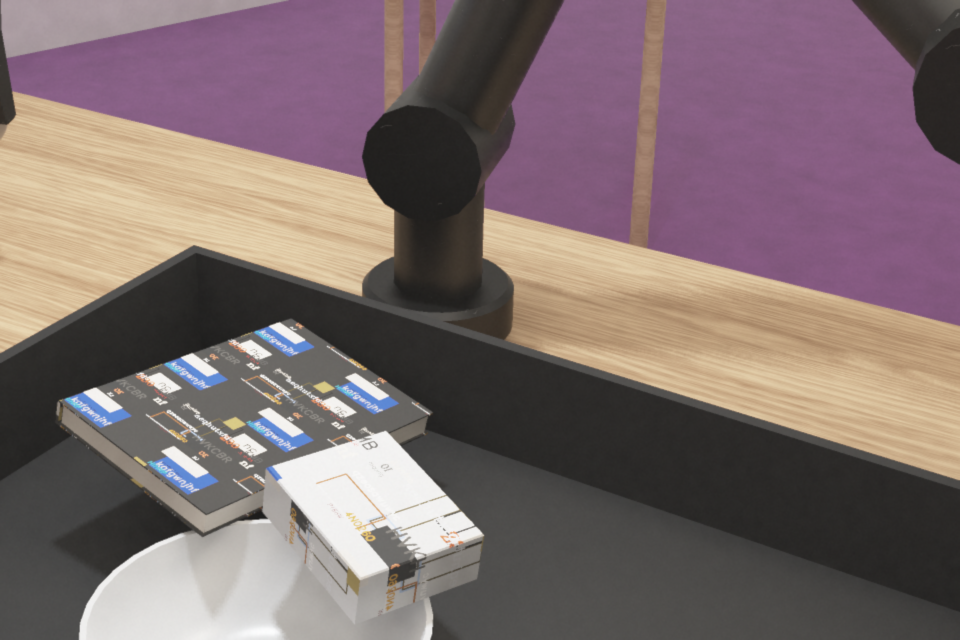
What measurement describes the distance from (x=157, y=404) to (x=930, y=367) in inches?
20.20

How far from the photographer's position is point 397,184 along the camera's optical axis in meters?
1.09

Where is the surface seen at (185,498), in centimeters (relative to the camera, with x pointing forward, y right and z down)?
(87.2, -14.7, 8.9)

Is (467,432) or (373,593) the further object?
(467,432)

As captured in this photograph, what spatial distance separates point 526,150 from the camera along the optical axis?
307.0 cm

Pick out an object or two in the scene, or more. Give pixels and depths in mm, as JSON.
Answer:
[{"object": "box", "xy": [371, 526], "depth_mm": 829}]

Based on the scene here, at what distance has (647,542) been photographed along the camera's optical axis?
95.8cm

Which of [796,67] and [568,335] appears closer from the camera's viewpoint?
[568,335]

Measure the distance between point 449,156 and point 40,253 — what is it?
35.7cm

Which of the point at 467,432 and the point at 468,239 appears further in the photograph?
the point at 468,239

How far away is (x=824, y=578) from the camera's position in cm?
93.3

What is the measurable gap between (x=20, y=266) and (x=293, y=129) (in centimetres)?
190.9

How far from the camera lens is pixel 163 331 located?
1.09 metres

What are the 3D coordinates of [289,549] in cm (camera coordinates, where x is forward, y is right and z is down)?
(88.8, -9.7, 11.6)

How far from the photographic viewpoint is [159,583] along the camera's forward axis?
864mm

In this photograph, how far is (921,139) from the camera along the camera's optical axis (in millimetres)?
3165

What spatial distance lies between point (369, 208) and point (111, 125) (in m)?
0.28

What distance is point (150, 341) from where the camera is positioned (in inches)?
42.61
